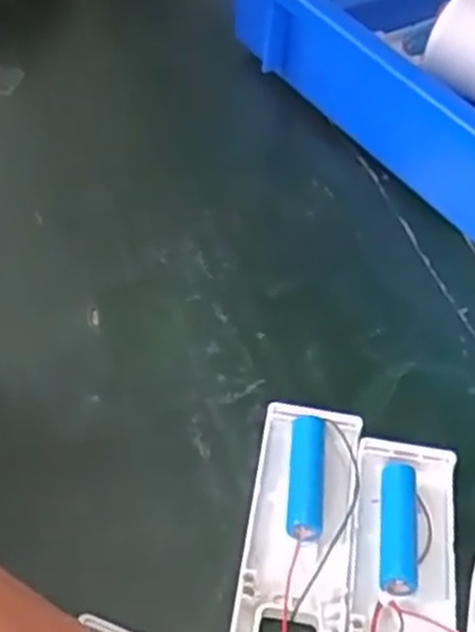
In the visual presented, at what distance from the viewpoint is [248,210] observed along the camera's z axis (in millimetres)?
437

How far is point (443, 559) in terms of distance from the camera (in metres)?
0.312

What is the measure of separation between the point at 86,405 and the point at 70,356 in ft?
0.092

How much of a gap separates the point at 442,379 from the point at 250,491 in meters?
0.106

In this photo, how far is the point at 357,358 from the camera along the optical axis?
36.9 centimetres

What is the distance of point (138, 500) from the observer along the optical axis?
32.3 cm

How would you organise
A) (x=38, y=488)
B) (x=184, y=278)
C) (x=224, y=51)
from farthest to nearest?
(x=224, y=51) → (x=184, y=278) → (x=38, y=488)

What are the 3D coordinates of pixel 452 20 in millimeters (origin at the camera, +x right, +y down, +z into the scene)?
(127, -175, 476)

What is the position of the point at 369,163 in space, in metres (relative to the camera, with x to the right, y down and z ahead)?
(0.074, -0.085, 0.455)

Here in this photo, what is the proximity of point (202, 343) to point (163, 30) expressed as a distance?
27.1cm

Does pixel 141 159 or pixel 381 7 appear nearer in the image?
pixel 141 159

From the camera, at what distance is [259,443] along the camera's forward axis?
33.9cm

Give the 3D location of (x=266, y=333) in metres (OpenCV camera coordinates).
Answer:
(0.014, 0.008, 0.381)

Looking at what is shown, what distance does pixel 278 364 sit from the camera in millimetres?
369

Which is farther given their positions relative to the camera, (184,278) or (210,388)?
(184,278)

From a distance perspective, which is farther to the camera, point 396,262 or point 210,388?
point 396,262

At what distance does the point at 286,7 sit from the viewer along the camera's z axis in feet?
1.448

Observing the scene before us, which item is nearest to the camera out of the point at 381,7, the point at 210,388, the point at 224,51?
the point at 210,388

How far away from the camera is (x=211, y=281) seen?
1.304ft

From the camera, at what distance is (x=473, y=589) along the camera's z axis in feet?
0.983

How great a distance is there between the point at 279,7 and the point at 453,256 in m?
0.165

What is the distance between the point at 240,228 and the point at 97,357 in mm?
108

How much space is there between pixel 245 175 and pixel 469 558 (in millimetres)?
238
